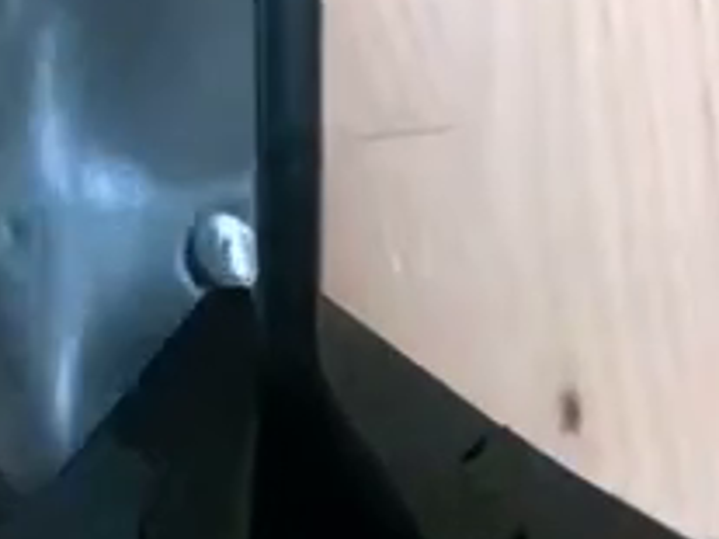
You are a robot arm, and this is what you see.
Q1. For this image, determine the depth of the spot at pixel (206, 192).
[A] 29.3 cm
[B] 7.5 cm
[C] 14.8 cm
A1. [C] 14.8 cm

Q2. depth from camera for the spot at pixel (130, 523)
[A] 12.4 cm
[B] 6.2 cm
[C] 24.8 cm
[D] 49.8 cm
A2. [B] 6.2 cm

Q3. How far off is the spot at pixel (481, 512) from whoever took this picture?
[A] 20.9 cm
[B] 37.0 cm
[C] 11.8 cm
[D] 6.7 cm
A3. [D] 6.7 cm

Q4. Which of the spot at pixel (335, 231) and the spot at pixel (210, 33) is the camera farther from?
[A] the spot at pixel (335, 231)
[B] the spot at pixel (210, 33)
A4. [A] the spot at pixel (335, 231)

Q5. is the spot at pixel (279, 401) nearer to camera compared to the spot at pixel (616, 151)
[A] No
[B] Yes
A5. [B] Yes

